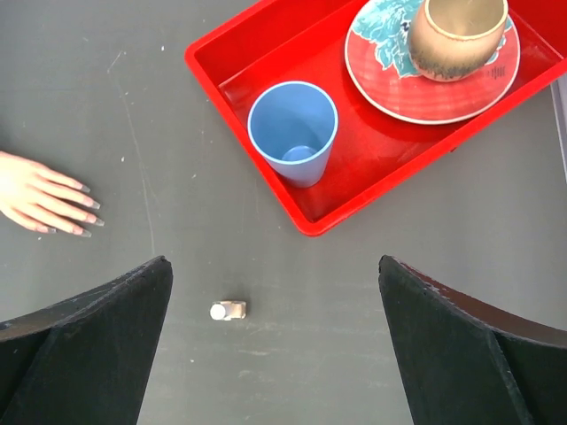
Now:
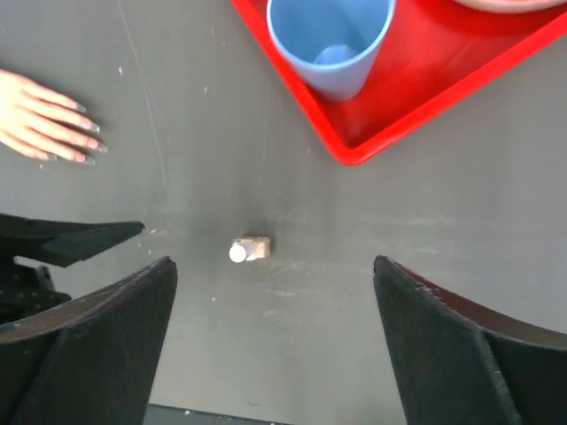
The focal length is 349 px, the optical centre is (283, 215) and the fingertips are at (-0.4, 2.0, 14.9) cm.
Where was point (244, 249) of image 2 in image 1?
[224, 308]
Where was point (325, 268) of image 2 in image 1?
[295, 328]
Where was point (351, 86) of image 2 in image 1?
[312, 175]
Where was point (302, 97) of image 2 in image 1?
[274, 184]
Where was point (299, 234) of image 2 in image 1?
[272, 297]
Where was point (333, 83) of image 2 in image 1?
[298, 173]
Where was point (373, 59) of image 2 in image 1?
[326, 157]
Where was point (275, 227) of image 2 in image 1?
[250, 291]
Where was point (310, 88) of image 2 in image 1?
[280, 177]
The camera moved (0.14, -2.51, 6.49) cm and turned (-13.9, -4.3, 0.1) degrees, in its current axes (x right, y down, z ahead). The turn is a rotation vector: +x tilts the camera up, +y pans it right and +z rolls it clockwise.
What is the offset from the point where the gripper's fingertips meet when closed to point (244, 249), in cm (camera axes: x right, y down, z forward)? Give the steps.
Same point in image 1: (224, 308)
Lens distortion: small
With the camera's turn undone = (224, 308) rotated by (13.9, 4.3, -0.1) degrees = (252, 221)
Parallax in y = 221 − 249 = -28 px
Pixels from centre = 221 − 215 = 6 px
Depth = (focal length × move down − pixels from centre × move ahead) ÷ parallax = (349 × (-2.51) − 6 × 6.49) ÷ (-28) = (-875.99 − 38.94) ÷ (-28) = -914.93 ÷ (-28) = 32.7 cm
Right of the camera = (x − centre x) × depth ÷ focal length = (244 − 283) × 32.7 ÷ 349 = -3.7 cm
Down from the camera = (y − centre y) × depth ÷ focal length = (249 − 215) × 32.7 ÷ 349 = 3.2 cm
From the fingertips = (right, down, depth) − fingertips = (-3.7, 3.2, 32.7) − (-0.4, 2.0, 14.9) = (-3.3, 1.2, 17.8) cm
Between the fingers? no
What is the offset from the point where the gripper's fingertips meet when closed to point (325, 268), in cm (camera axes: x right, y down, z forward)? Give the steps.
Same point in image 1: (295, 328)
Lens distortion: small
With the camera's turn undone = (295, 328) rotated by (13.9, 4.3, -0.1) degrees = (320, 240)
Parallax in y = 240 − 268 = -28 px
Pixels from centre = 240 − 215 = 25 px
Depth = (focal length × move down − pixels from centre × move ahead) ÷ parallax = (349 × (-2.51) − 25 × 6.49) ÷ (-28) = (-875.99 − 162.25) ÷ (-28) = -1038.24 ÷ (-28) = 37.1 cm
Right of the camera = (x − centre x) × depth ÷ focal length = (325 − 283) × 37.1 ÷ 349 = 4.5 cm
Down from the camera = (y − centre y) × depth ÷ focal length = (268 − 215) × 37.1 ÷ 349 = 5.6 cm
From the fingertips = (right, down, depth) − fingertips = (4.5, 5.6, 37.1) − (-0.4, 2.0, 14.9) = (4.9, 3.6, 22.2) cm
Between the fingers? no
